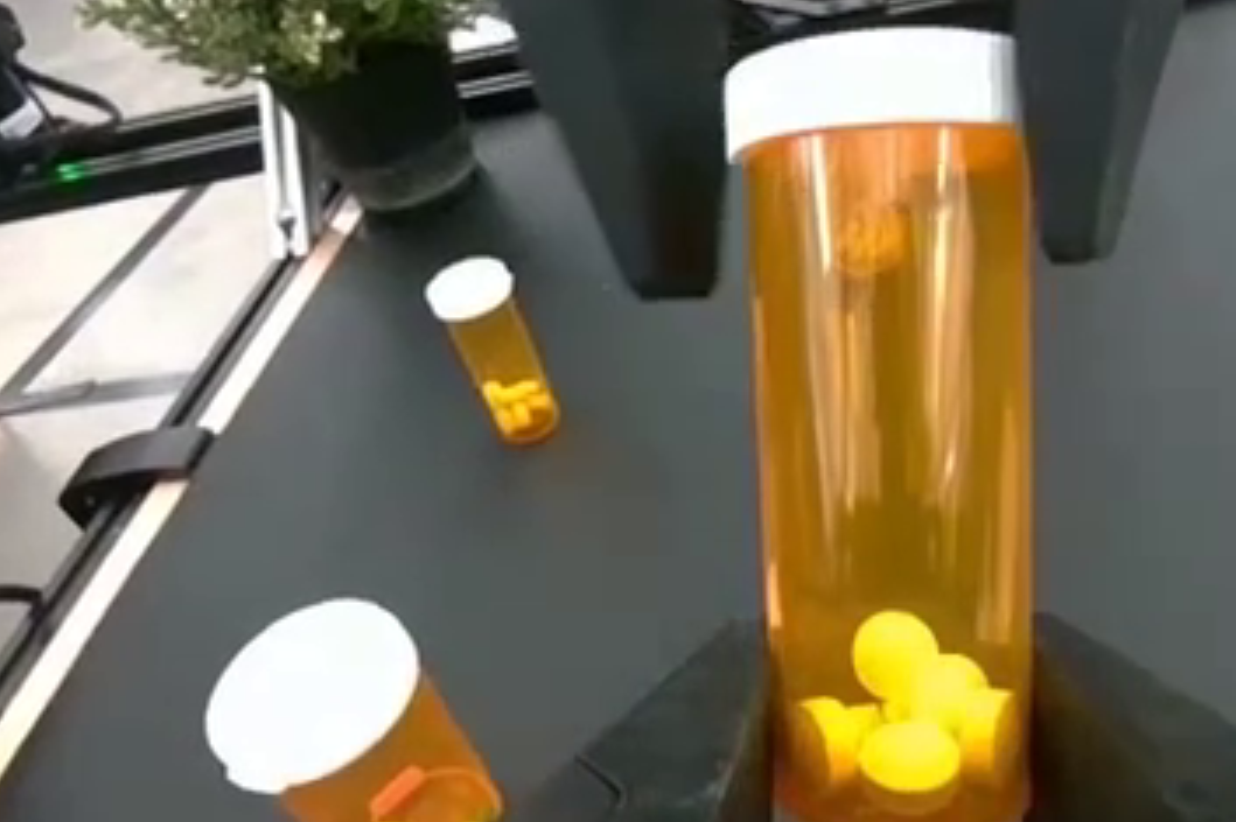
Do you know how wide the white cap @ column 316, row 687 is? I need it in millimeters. I'd estimate 46 mm.
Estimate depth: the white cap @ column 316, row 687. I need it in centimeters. Estimated at 24.4 cm.
